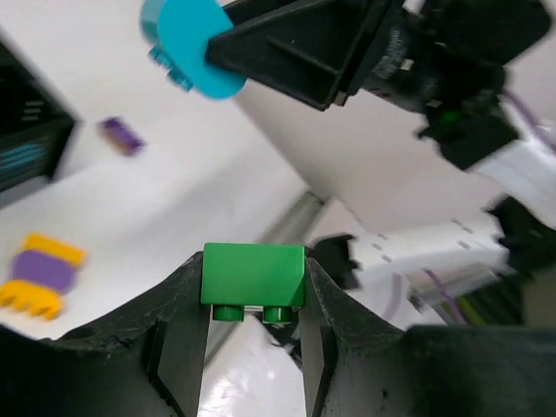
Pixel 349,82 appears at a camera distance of 257 mm.
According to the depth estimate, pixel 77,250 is 448 mm from the camera.
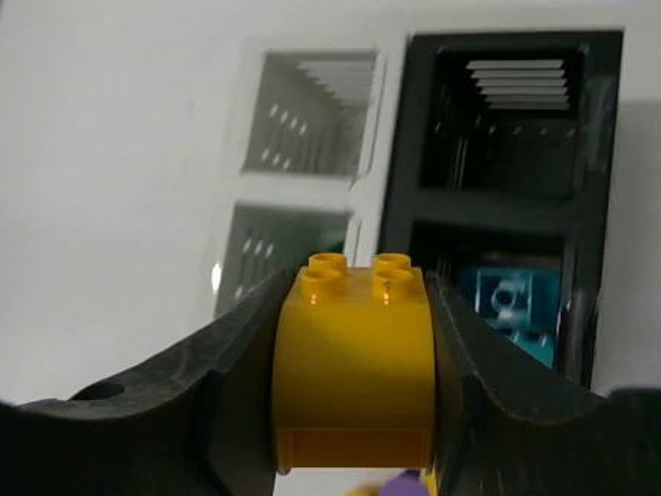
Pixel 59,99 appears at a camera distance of 611 mm.
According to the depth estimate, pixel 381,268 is 138 mm from the camera.
